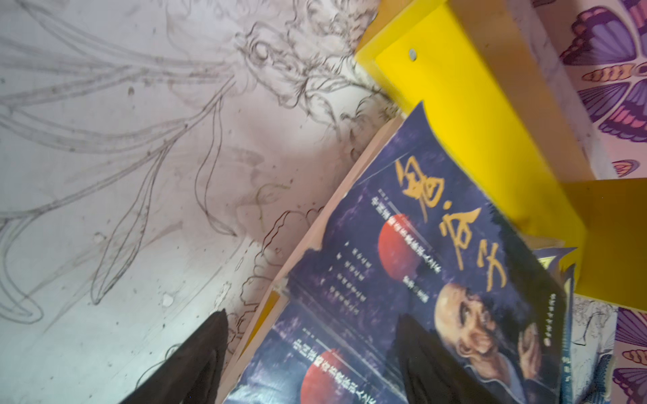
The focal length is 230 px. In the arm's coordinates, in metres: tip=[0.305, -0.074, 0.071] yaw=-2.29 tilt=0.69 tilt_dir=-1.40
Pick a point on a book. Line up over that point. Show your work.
Book: pixel (409, 244)
Going straight down, the gripper lands at: (273, 293)
Gap right in the image ≈ 0.083 m
Gap up in the image ≈ 0.024 m
Image right, in the arm's axes = (cos(yaw), sin(yaw)) = (cos(-2.29), sin(-2.29)) = (-0.659, -0.752)
Image up, in the arm's axes = (-sin(yaw), cos(yaw)) = (0.752, -0.659)
Move = gap right × image right + gap up × image up = 0.083 × (-0.659, -0.752) + 0.024 × (0.752, -0.659) = (-0.037, -0.078) m
New position = tip + move = (0.305, -0.074) + (-0.037, -0.078) = (0.268, -0.152) m
Distance to move = √((-0.037)² + (-0.078)²) = 0.086 m
Lined up already (within 0.02 m)? 0.086 ≥ 0.02, so no
